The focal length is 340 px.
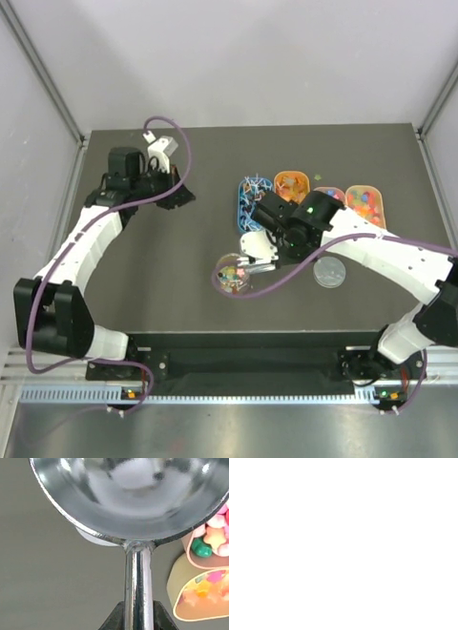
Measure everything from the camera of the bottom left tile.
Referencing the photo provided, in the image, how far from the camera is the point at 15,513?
312mm

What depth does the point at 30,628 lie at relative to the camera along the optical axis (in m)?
0.45

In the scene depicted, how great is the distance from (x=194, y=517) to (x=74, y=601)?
0.34m

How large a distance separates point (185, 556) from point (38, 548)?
0.16 meters

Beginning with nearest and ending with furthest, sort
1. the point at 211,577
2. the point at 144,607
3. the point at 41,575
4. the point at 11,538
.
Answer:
the point at 144,607 → the point at 11,538 → the point at 41,575 → the point at 211,577

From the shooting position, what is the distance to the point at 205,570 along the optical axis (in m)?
0.35

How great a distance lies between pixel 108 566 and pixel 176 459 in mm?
291

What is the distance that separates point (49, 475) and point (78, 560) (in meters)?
0.27

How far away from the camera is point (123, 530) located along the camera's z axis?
0.10 meters

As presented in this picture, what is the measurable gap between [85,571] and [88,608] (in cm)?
7.6

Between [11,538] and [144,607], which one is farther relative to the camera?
[11,538]

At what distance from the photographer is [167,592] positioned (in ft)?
1.46

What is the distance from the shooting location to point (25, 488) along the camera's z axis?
29.5 centimetres

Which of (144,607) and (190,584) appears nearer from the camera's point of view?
(144,607)

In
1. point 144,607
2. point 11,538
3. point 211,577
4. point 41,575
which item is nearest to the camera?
point 144,607

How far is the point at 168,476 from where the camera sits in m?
0.10

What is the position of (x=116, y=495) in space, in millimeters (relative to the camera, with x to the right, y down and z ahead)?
(1, -14, 104)

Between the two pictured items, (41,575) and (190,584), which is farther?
(190,584)

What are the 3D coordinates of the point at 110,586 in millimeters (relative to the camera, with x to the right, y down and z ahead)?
(-3, 52, 415)

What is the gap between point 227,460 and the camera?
0.10 metres

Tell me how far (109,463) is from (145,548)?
0.03 meters

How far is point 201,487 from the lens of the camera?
3.94 inches

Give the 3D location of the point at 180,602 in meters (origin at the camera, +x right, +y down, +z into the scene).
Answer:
(0.085, 0.075, 0.428)
